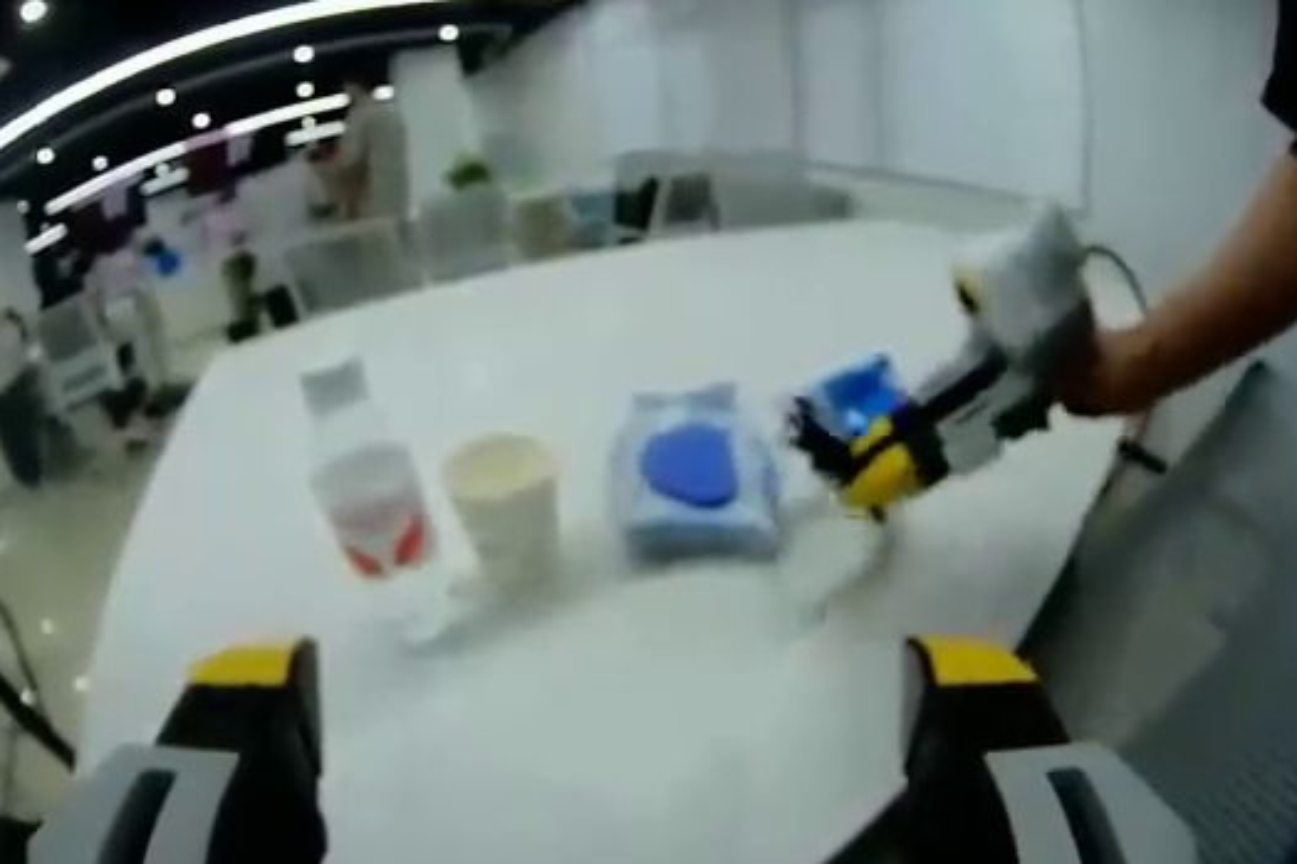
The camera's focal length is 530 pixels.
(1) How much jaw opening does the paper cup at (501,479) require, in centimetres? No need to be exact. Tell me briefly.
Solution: The span of the paper cup at (501,479) from edge to edge is 6 cm.
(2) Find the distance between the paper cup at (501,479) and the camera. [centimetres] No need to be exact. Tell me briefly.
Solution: The paper cup at (501,479) has a depth from the camera of 30 cm.
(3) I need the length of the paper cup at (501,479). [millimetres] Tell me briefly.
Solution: At its longest, the paper cup at (501,479) measures roughly 95 mm.
